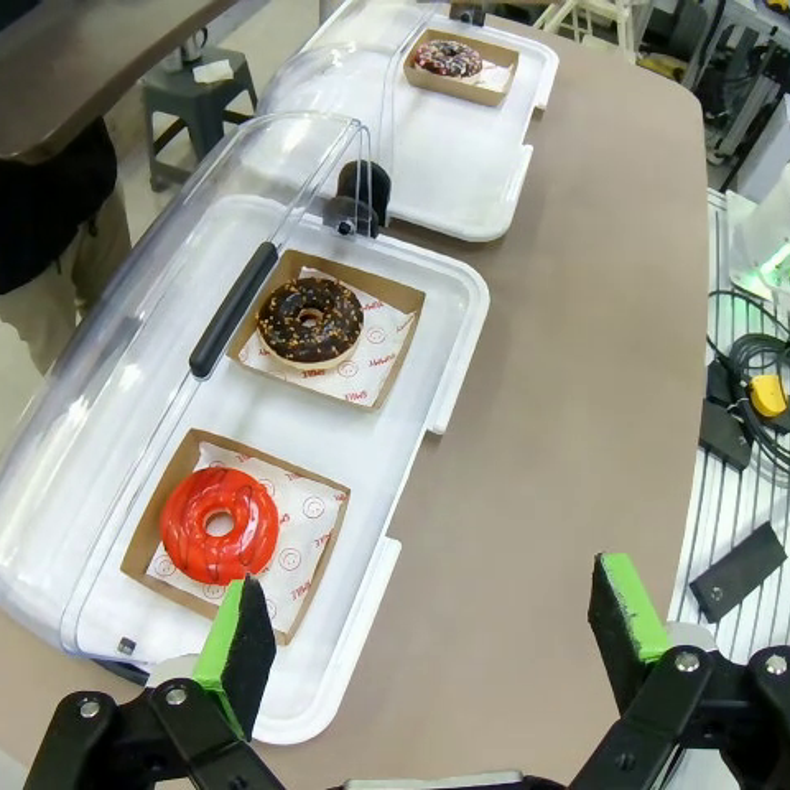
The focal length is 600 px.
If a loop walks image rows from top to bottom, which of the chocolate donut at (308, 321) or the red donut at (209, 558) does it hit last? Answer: the red donut
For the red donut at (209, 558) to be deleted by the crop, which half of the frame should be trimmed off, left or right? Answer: left
